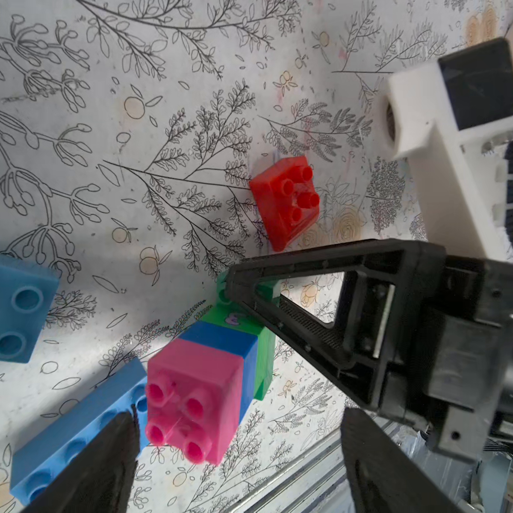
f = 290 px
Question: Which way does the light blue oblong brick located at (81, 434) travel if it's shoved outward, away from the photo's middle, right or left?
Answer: Left

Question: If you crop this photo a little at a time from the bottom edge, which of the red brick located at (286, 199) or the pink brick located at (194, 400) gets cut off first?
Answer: The pink brick

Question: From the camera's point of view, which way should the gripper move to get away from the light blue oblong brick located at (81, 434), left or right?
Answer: Right

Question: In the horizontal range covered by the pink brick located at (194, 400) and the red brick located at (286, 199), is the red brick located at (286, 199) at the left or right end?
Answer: Right

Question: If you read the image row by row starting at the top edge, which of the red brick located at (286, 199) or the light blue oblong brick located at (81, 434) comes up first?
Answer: The red brick

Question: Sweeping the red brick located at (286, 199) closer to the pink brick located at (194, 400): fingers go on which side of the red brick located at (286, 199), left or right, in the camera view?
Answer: Right

